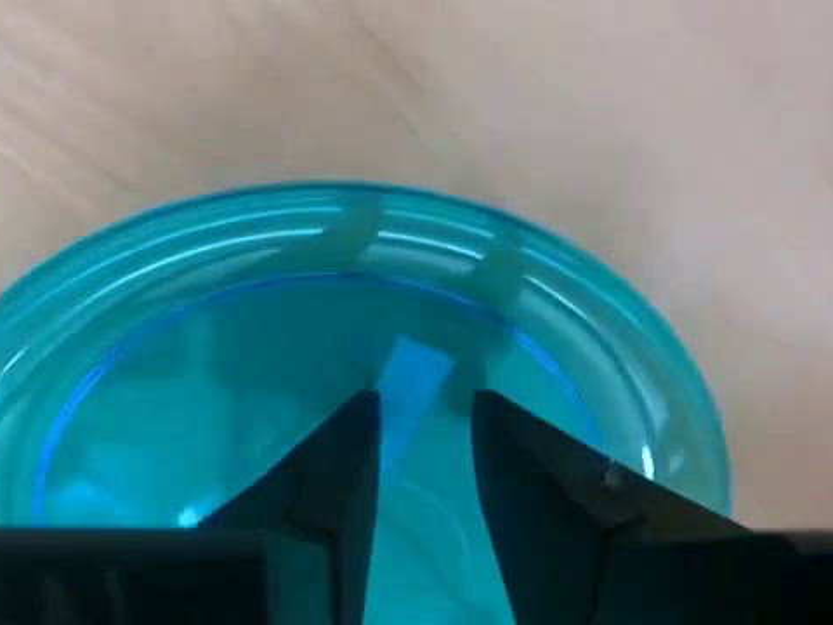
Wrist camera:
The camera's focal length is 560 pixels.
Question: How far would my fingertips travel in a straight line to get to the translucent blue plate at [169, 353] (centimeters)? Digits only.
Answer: 4.9

